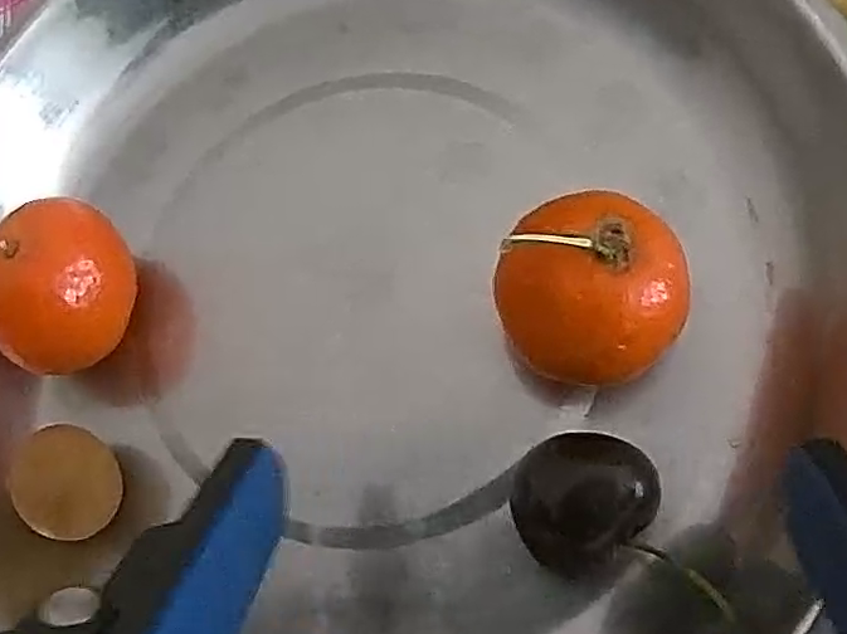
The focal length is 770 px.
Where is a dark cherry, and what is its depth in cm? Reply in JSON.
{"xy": [585, 491], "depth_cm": 13.1}
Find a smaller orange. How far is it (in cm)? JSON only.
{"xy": [54, 269], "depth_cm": 14.1}
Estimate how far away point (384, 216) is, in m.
0.177
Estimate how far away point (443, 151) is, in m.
0.183
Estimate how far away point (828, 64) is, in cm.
15.0
